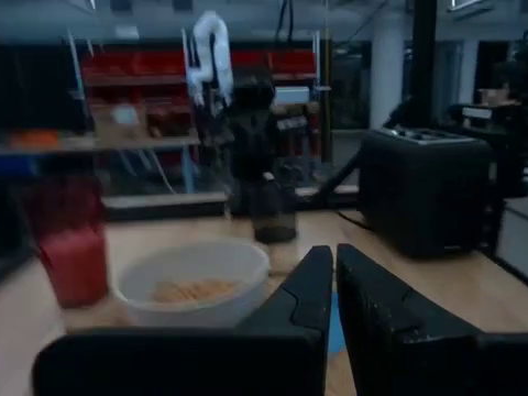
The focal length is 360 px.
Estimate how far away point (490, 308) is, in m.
0.429
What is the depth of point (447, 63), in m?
5.381
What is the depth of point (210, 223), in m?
0.735
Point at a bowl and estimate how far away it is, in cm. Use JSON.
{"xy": [231, 260], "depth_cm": 42.5}
